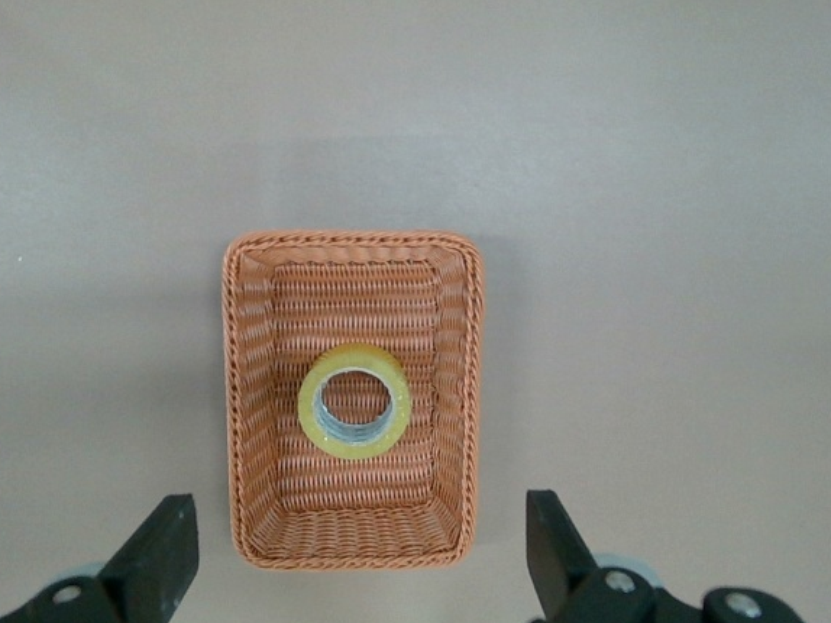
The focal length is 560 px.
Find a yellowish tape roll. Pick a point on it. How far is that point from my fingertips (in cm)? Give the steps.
Where the fingertips would meet: pixel (362, 502), depth ≈ 16.4 cm
Yellowish tape roll: pixel (352, 441), depth ≈ 56.8 cm
Ahead = object depth − fingertip depth = 56.8 − 16.4 = 40.4 cm
Right of the fingertips ≈ -3.6 cm
Down from the fingertips ≈ 8.5 cm
Distance = √(ahead² + right² + down²) = √(40.4² + (-3.6)² + 8.5²) = 41.4 cm
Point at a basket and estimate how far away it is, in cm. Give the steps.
Pixel: (303, 291)
Opposite edges: (353, 232), (353, 568)
Size in pixels = 568 − 232 = 336 px
Physical size ≈ 33.7 cm
Depth = focal length × physical size ÷ size in pixels = 560 × 33.7 ÷ 336 = 56.2 cm
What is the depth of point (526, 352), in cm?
59.5
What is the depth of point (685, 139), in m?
0.566
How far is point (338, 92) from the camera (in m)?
0.549
